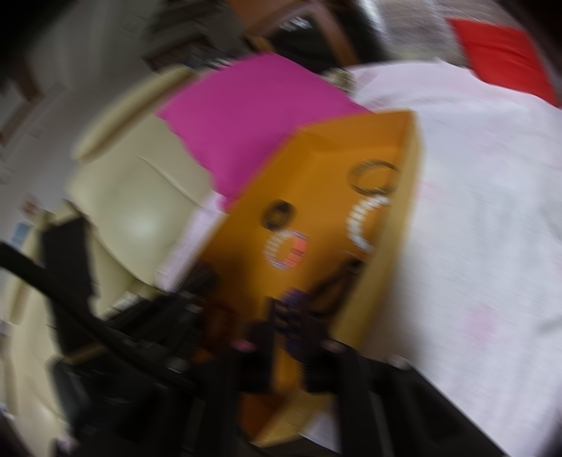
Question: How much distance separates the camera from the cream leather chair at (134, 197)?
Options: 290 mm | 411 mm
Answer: 411 mm

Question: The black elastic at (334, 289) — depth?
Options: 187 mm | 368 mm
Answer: 187 mm

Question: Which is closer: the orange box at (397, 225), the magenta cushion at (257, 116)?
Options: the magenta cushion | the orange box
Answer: the orange box

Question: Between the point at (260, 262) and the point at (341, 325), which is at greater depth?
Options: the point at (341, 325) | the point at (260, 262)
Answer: the point at (260, 262)

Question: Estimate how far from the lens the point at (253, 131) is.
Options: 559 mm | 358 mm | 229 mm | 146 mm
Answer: 358 mm

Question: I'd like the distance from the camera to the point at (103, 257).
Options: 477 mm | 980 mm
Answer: 477 mm

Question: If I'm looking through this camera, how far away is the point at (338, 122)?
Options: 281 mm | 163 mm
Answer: 281 mm

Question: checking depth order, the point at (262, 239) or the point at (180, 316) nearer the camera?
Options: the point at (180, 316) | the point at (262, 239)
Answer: the point at (180, 316)

